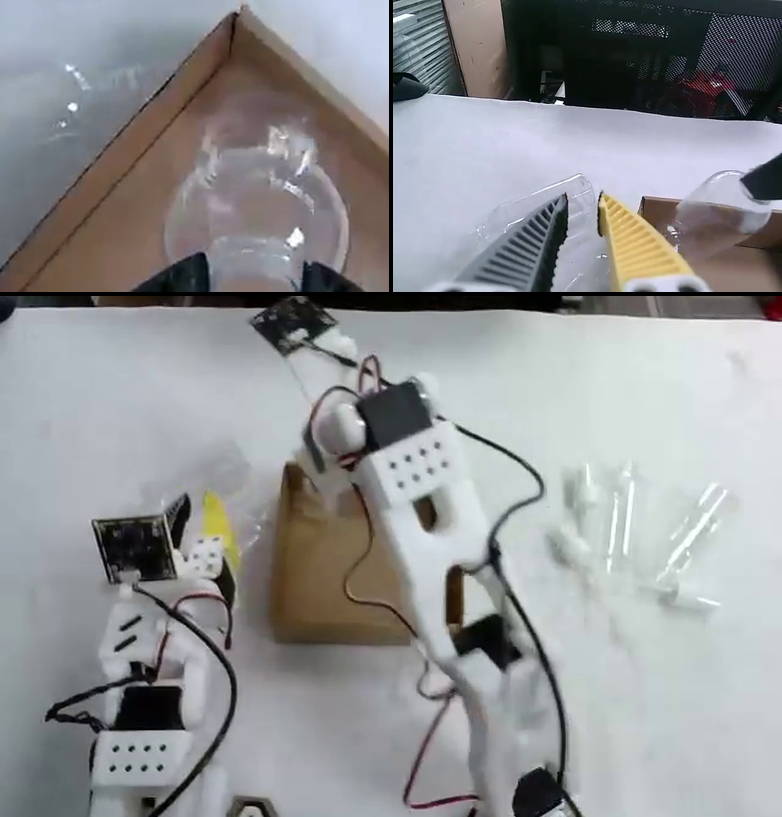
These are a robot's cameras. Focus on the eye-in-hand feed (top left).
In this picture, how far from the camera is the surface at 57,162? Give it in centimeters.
The camera is 26.0 cm from the surface at 57,162.

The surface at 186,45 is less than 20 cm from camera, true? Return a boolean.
False

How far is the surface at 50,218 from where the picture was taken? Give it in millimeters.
Roughly 221 mm.

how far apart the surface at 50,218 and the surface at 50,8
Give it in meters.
~0.087 m

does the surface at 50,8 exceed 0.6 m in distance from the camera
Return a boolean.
False

